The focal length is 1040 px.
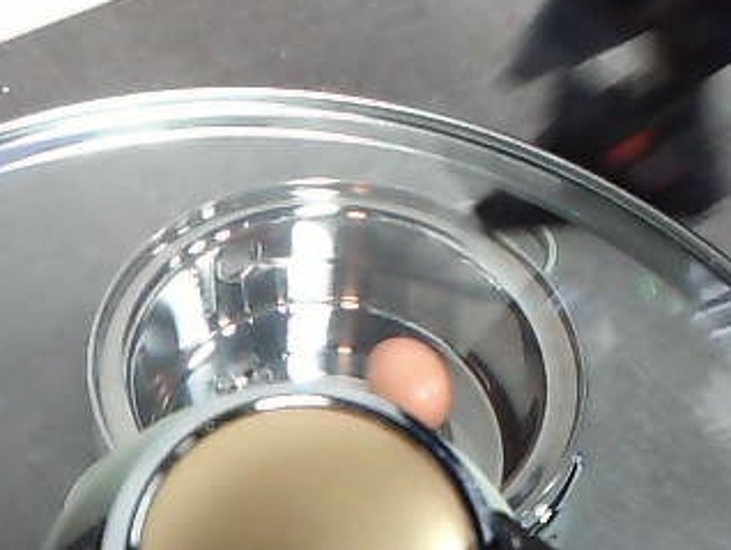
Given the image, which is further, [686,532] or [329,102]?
[686,532]

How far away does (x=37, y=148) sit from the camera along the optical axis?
240 millimetres

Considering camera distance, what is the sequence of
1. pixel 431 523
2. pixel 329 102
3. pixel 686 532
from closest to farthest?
1. pixel 431 523
2. pixel 329 102
3. pixel 686 532

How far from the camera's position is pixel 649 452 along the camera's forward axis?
555mm

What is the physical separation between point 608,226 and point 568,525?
0.331m

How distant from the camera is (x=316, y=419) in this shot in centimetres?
11.4

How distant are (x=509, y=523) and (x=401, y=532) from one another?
2.2 cm

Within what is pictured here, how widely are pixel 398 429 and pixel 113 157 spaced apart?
15.2 centimetres

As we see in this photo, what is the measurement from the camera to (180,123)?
242 millimetres

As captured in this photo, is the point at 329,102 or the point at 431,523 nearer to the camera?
the point at 431,523

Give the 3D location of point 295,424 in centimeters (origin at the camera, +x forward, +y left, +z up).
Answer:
(11.4, 0.8, -1.6)

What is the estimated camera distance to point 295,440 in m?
0.112

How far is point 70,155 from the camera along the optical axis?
0.801 feet

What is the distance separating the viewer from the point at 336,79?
0.837 metres

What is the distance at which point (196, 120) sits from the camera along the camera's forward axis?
244mm

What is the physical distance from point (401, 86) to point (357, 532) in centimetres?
75.0

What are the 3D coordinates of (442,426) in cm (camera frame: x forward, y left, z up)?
(33.5, -2.5, -4.9)
